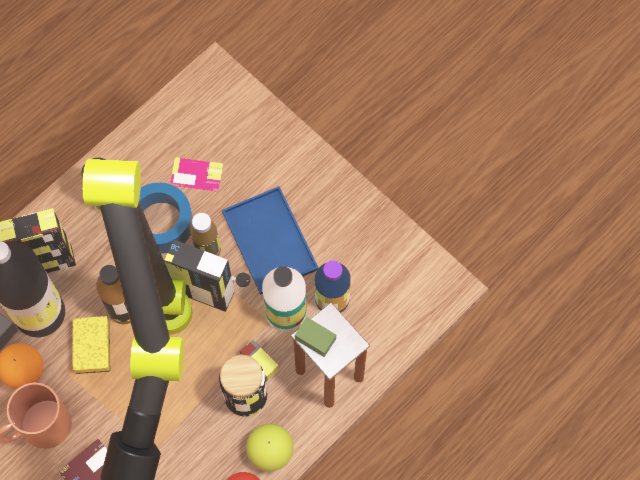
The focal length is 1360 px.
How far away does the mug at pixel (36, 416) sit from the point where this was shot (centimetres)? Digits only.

224

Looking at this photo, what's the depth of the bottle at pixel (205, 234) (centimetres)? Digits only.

223

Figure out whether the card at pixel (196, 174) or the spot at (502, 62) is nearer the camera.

card at pixel (196, 174)

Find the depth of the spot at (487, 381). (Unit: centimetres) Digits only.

316

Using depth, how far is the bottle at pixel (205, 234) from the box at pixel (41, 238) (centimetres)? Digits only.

26

